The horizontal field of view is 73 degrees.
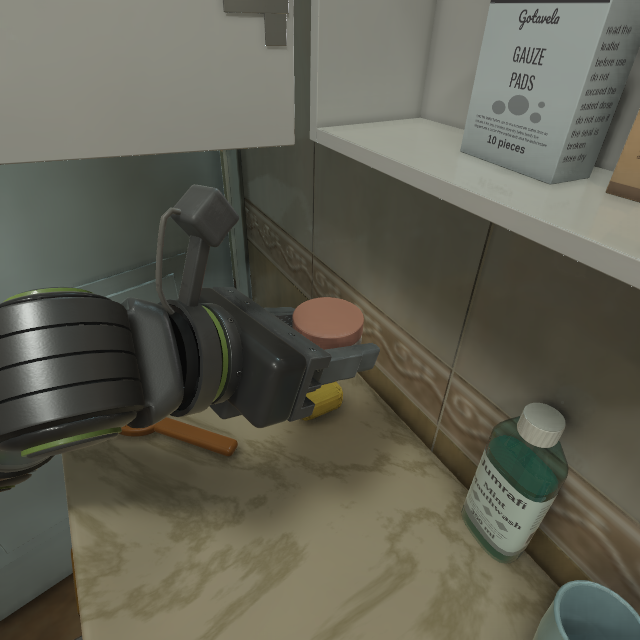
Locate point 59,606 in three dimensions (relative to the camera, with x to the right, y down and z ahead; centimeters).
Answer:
(-69.6, 76.6, 115.7)

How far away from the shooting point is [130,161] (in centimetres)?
83.7

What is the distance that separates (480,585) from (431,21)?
53.4cm

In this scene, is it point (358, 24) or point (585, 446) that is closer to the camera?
point (358, 24)

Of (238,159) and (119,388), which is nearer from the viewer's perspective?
(119,388)

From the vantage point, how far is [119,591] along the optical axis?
428 millimetres

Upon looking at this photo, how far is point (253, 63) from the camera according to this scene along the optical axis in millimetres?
316

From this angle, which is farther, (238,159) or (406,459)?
(238,159)

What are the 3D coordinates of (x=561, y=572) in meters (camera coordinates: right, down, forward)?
(0.246, 0.257, 0.440)

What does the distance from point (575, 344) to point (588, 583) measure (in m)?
0.199

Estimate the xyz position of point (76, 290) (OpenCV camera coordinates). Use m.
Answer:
(-0.118, -0.014, 0.210)

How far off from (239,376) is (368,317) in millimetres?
395

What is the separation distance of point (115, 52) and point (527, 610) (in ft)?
1.926

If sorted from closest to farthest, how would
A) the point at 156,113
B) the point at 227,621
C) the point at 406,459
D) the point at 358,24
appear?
the point at 156,113, the point at 358,24, the point at 227,621, the point at 406,459

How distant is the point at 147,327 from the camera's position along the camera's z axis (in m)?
0.234

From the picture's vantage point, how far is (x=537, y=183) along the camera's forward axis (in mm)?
257

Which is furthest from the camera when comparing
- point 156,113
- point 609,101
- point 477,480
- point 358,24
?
point 477,480

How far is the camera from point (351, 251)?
0.622 meters

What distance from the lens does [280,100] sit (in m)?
0.336

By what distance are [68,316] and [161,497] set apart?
0.391 m

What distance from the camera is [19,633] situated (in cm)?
110.5

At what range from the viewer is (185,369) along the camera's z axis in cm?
29.5

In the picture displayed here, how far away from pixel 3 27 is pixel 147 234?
0.690 metres
